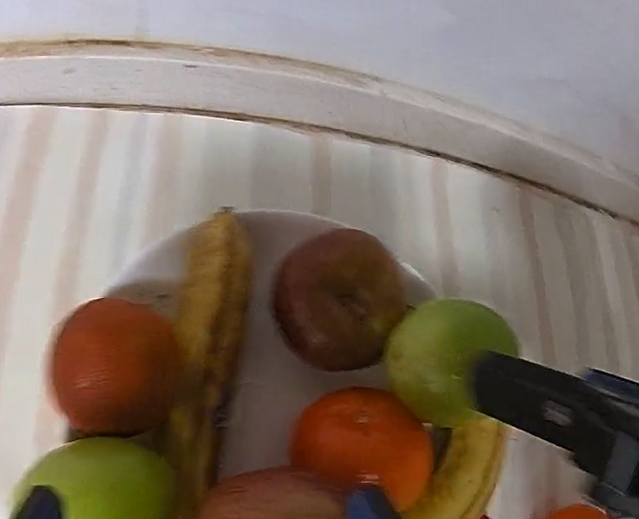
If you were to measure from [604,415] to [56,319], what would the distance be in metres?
0.241

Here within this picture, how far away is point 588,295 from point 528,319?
3.16 inches

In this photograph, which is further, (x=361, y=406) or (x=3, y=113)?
(x=3, y=113)

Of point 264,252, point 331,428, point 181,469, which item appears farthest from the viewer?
point 264,252

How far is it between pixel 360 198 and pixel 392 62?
90 mm

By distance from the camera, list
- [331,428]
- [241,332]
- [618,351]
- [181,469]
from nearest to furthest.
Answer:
[181,469]
[331,428]
[241,332]
[618,351]

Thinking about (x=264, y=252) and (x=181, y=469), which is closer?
(x=181, y=469)

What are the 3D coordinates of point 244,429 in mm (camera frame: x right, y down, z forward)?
(-36, 83, 235)

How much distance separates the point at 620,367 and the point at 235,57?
1.177 ft

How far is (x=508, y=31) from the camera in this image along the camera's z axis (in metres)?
0.269

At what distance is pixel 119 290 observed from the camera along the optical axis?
219 millimetres

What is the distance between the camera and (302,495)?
15.1cm

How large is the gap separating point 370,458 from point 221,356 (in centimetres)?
7.7

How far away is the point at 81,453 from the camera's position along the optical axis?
14.6 centimetres

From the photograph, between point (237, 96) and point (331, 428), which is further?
point (237, 96)

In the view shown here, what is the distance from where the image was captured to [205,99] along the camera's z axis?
0.997 ft

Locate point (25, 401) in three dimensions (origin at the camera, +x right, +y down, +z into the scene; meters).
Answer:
(-0.143, 0.067, 0.210)

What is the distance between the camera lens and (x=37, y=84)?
10.46 inches

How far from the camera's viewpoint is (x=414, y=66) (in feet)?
0.990

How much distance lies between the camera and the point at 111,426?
0.162 meters

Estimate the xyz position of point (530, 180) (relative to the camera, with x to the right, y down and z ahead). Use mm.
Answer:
(175, -70, 389)

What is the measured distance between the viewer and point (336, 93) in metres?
0.309

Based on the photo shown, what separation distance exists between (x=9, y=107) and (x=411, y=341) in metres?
0.278
